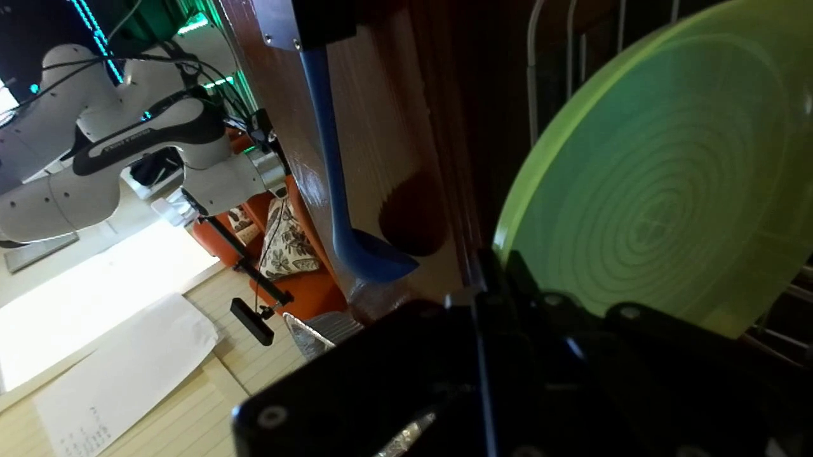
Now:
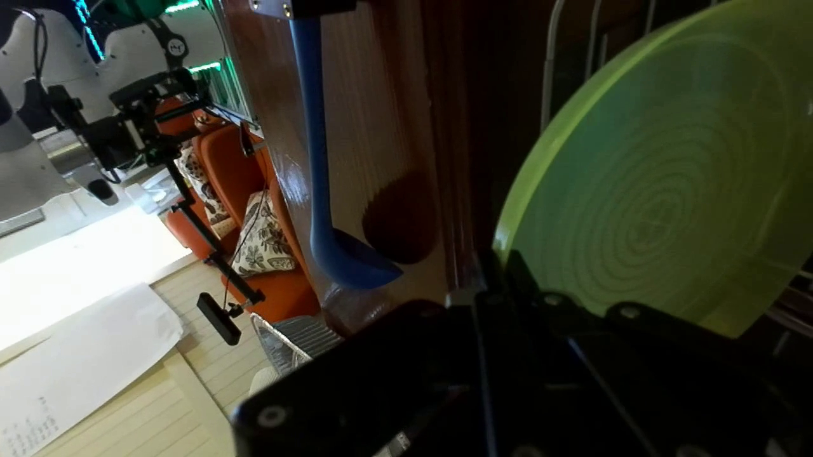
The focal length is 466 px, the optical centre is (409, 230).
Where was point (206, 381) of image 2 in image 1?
[244, 382]
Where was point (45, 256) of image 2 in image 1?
[83, 274]
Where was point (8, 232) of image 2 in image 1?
[46, 254]
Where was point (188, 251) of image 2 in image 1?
[216, 259]
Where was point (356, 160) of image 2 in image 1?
[368, 165]
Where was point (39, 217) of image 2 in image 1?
[74, 237]
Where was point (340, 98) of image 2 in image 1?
[349, 110]
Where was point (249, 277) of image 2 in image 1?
[277, 279]
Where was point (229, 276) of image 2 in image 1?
[258, 280]
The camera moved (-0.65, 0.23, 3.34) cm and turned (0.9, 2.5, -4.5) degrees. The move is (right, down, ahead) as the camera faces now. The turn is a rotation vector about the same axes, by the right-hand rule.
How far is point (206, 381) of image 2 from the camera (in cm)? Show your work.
In image 1: (244, 382)
Lens distortion: small
Without the rotation = (244, 382) rotated by (-0.9, -2.5, 4.5) degrees = (208, 378)
Shift in y = 378 - 381 = -3 px, too small to triangulate
Depth by eye ~ 185.1 cm
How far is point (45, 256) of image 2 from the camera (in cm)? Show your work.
In image 1: (83, 274)
Lens distortion: small
Without the rotation = (83, 274) rotated by (-0.9, -2.5, 4.5) degrees = (48, 256)
Shift in x = 48 - 45 = 3 px, too small to triangulate
Depth by eye ~ 253.2 cm
